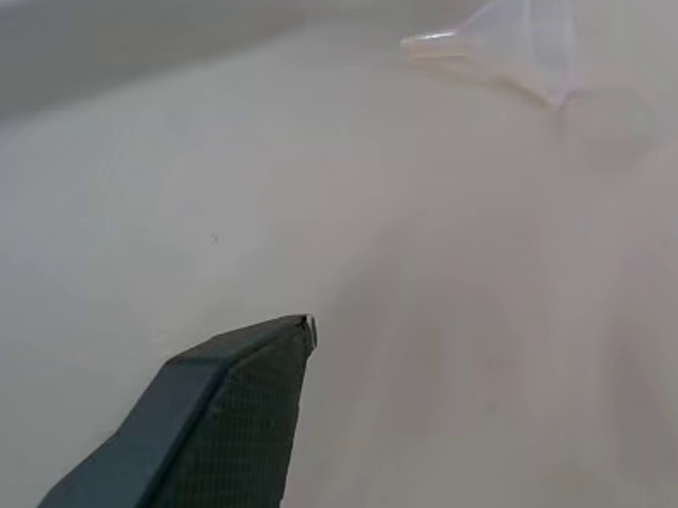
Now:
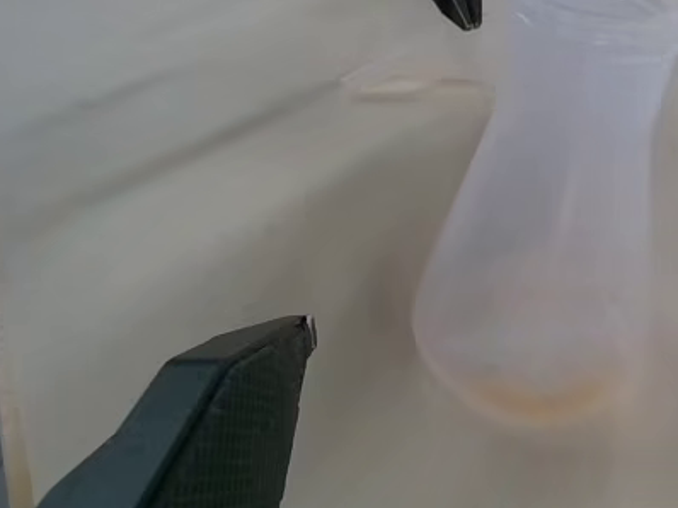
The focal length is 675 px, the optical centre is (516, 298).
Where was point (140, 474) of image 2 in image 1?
on the gripper
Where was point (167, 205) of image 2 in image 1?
[86, 200]
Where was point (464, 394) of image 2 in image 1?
[486, 484]
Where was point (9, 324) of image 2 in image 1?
out of view
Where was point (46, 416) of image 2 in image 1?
out of view
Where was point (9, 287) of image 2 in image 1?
out of view
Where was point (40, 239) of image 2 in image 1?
out of view
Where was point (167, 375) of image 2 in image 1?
on the gripper
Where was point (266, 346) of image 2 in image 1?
on the gripper
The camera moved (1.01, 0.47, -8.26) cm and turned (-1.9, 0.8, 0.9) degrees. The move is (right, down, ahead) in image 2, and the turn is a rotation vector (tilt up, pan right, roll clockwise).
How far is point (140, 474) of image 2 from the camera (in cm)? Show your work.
In image 1: it moves with the camera, so can't triangulate
Depth ≈ 5.9 cm
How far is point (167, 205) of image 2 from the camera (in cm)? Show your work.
In image 1: (86, 200)
Lens distortion: small
With the camera's turn undone = (86, 200) rotated by (1.9, -0.8, -0.9) degrees = (69, 183)
Parallax in x = 69 - 167 = -98 px
Pixels from centre = 69 - 516 = -447 px
Depth = (focal length · move right - pixels from centre · move ahead) / parallax = (675 · 1.01 - (-447) · (-8.26)) / (-98) = (681.75 - 3692.22) / (-98) = -3010.47 / (-98) = 30.7 cm
